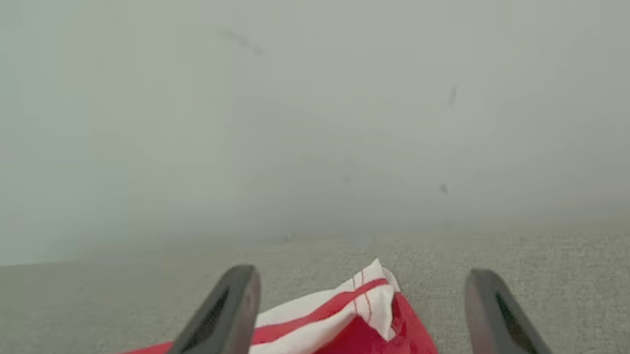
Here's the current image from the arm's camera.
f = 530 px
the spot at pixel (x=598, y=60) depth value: 38.1 centimeters
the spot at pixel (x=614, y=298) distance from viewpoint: 20.3 centimeters
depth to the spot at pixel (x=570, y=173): 43.4 centimeters
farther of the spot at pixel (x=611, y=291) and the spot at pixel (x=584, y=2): The spot at pixel (x=584, y=2)
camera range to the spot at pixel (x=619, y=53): 37.3 centimeters
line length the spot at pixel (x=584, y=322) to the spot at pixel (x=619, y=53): 25.1 centimeters
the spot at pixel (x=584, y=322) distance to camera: 20.1 centimeters
